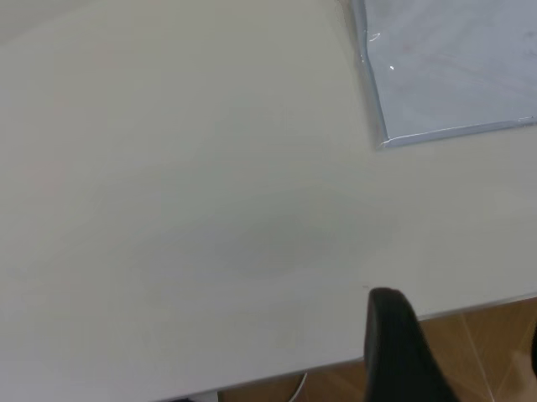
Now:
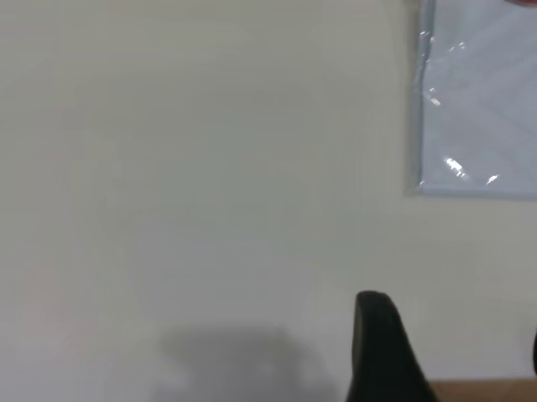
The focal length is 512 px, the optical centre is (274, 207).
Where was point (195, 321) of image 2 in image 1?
[192, 301]
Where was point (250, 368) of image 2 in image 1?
[255, 337]
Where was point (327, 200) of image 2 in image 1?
[301, 168]
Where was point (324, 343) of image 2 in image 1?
[325, 298]
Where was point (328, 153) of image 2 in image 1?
[294, 128]
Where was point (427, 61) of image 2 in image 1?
[367, 35]
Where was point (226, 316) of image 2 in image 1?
[222, 291]
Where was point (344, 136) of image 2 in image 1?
[305, 111]
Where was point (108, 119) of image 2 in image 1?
[85, 139]
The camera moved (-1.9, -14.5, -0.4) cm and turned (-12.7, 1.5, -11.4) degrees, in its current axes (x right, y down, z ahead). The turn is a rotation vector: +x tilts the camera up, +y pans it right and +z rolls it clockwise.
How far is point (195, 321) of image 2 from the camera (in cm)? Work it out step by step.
In image 1: (192, 301)
Lens distortion: small
Corrected for the turn = (192, 301) rotated by (12.7, -1.5, 11.4) degrees = (174, 168)
Parallax in y = 168 - 321 = -153 px
Pixels from centre = 168 - 207 = -39 px
Depth = (focal length * move down - pixels from centre * move ahead) / parallax = (512 * (-14.5) - (-39) * (-0.4)) / (-153) = (-7424 - 15.6) / (-153) = -7439.6 / (-153) = 48.6 cm
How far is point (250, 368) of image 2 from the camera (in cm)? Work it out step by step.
In image 1: (255, 337)
Lens distortion: small
Corrected for the turn = (255, 337) rotated by (12.7, -1.5, 11.4) degrees = (229, 214)
Parallax in y = 214 - 368 = -154 px
Pixels from centre = 214 - 207 = 7 px
Depth = (focal length * move down - pixels from centre * move ahead) / parallax = (512 * (-14.5) - 7 * (-0.4)) / (-154) = (-7424 - (-2.8)) / (-154) = -7421.2 / (-154) = 48.2 cm
